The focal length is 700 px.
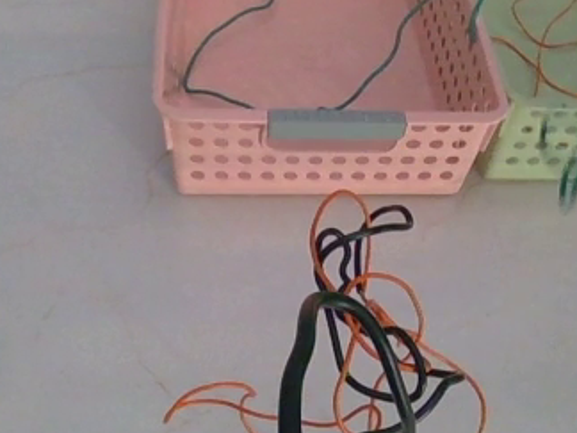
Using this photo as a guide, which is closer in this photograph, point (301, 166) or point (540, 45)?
point (301, 166)

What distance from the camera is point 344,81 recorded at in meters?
0.54

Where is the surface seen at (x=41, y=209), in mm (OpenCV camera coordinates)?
(-157, -4, 447)

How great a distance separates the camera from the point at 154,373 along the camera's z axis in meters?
0.38

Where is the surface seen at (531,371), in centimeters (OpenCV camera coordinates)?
(14.0, 8.9, 39.9)

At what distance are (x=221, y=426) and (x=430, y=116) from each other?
20.8 centimetres

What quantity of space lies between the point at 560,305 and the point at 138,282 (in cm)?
25.8

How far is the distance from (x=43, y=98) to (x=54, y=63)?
41 millimetres

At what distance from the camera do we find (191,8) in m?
0.59

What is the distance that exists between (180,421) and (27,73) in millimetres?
302

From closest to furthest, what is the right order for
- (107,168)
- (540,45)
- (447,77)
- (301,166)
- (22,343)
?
(22,343), (301,166), (107,168), (447,77), (540,45)

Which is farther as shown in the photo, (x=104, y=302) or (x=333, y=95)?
(x=333, y=95)

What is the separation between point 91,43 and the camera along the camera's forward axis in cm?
55.3

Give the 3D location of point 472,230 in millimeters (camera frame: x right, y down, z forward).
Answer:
(121, 10, 462)

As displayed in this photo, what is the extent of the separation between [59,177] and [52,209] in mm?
27

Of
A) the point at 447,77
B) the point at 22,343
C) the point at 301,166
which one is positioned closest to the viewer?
the point at 22,343

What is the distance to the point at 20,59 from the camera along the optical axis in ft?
1.76

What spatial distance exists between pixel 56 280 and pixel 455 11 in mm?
324

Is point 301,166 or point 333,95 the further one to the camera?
point 333,95

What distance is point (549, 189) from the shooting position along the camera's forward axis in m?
0.49

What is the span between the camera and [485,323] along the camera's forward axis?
16.42 inches

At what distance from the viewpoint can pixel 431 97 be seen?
53.0cm

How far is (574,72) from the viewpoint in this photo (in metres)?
0.57
